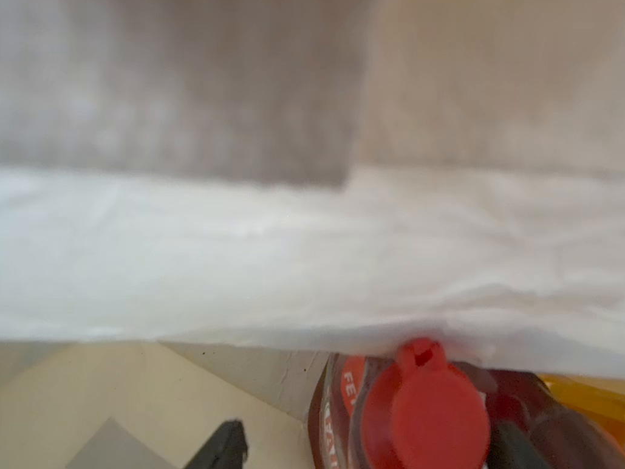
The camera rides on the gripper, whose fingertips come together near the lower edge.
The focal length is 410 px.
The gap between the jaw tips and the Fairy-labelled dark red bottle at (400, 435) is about 22 mm.
